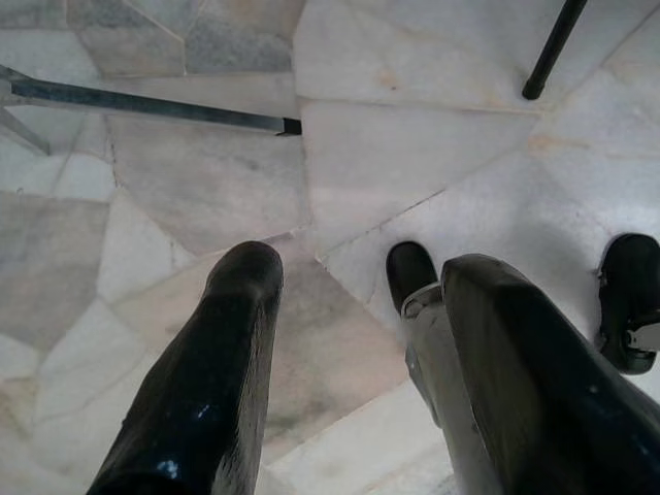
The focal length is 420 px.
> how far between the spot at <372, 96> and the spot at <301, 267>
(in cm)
27.6 centimetres
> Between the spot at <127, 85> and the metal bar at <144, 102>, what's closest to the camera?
The metal bar at <144, 102>
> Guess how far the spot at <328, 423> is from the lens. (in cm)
66.4 centimetres
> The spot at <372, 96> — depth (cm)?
61.3 centimetres
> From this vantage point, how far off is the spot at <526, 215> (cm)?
60.2 centimetres
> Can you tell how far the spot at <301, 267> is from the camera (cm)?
64.7 centimetres
